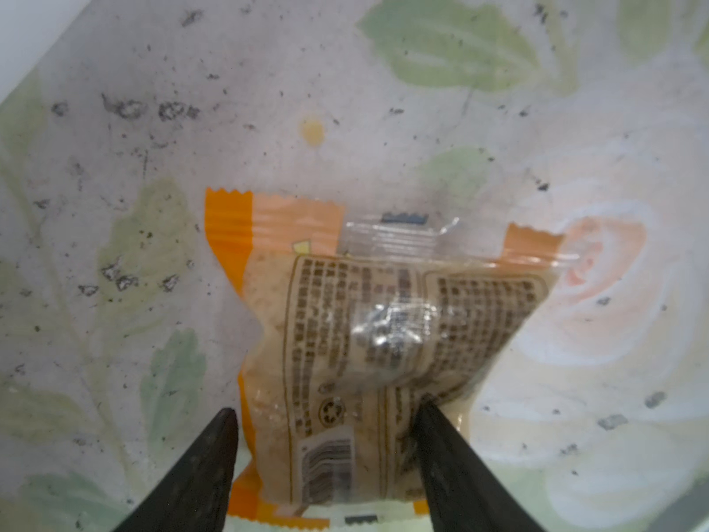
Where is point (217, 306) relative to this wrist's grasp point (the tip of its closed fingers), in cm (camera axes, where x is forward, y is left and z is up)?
(0.2, 3.7, 3.5)

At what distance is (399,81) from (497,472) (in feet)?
0.413

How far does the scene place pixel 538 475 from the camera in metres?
0.111

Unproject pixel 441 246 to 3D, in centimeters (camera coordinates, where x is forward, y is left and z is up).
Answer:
(9.8, -2.7, 0.6)

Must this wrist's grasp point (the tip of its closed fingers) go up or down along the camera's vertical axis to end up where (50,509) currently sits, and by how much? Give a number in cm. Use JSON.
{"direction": "down", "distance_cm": 3.8}

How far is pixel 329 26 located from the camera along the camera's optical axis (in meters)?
0.088

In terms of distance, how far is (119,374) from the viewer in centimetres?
9.9

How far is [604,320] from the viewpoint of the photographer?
10.4 cm

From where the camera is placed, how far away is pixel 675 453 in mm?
111

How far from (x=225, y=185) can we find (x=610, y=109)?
0.120 meters

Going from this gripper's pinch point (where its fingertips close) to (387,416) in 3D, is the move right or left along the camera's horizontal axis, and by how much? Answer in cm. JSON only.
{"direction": "right", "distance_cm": 1.8}

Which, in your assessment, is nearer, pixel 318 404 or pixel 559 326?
pixel 318 404

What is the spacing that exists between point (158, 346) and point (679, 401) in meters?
0.174

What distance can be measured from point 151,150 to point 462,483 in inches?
4.87

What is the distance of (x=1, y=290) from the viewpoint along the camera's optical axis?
93 millimetres

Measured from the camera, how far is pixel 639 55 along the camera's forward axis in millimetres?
93

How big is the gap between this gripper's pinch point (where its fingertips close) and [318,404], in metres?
0.017

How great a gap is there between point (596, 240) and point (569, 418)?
0.056 meters

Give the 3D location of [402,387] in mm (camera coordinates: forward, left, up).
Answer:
(87, -13, -32)

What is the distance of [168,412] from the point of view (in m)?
0.102

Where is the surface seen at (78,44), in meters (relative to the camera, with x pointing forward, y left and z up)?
(0.085, 0.087, 0.066)

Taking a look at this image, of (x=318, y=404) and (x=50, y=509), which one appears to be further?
(x=50, y=509)

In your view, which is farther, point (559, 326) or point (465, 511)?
point (559, 326)

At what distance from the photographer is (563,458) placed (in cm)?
11.0

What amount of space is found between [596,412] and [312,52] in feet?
0.468
